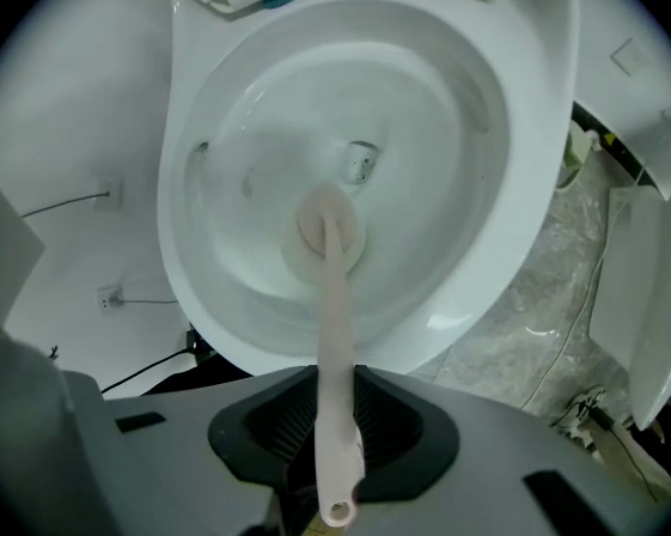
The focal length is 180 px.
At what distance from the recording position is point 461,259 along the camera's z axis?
89mm

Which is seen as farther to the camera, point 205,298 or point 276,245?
point 276,245

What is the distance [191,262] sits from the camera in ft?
0.589

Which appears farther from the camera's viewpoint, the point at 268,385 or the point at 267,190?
the point at 267,190

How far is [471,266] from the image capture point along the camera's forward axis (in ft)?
0.283

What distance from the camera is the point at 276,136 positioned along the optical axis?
23.6 centimetres

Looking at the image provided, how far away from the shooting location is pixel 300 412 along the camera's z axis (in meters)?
0.078

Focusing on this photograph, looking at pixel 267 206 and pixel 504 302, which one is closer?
pixel 267 206

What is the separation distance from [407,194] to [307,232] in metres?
0.122

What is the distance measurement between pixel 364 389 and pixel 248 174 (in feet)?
0.951

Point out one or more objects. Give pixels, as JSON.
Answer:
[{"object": "toilet bowl", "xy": [522, 142]}]

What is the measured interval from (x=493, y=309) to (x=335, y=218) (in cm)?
53.4

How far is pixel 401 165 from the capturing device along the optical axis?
0.692 feet

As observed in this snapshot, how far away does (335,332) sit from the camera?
11.4cm

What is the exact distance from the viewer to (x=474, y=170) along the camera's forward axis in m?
0.123

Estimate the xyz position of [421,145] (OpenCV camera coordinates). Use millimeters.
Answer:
(96, -140, 172)

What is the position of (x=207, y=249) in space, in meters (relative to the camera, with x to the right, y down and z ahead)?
(-0.167, -0.026, 0.208)

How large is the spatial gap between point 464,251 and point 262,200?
0.257m
